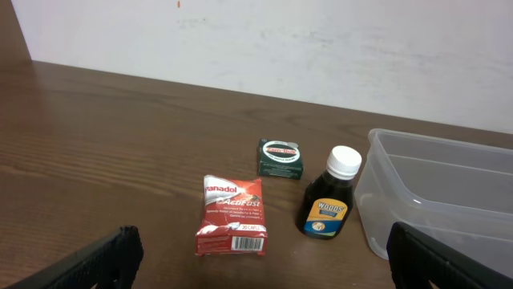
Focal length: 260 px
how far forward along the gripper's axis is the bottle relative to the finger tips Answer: 141mm
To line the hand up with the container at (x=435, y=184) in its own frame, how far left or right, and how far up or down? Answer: right 248mm / down 137mm
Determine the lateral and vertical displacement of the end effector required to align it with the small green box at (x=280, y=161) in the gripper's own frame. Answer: right 31mm / down 111mm
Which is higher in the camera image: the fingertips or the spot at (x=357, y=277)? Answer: the fingertips
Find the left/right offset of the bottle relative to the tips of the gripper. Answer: right 70mm
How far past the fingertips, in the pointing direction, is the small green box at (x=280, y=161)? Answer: 249mm
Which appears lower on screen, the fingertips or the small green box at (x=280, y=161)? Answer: the fingertips
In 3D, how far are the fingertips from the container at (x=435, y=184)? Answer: 366mm
